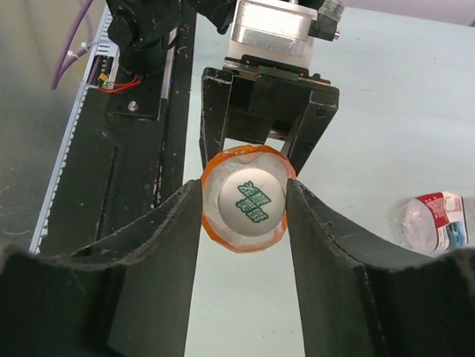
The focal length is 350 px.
In camera depth, does carrying the bottle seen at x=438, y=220 to the white cap seen at x=252, y=194 take it farther from the lens or closer to the lens?
Answer: closer
The white cap seen at x=252, y=194 is the target. Which way does the bottle have to move in the image to reach it, right or left?
Answer: left
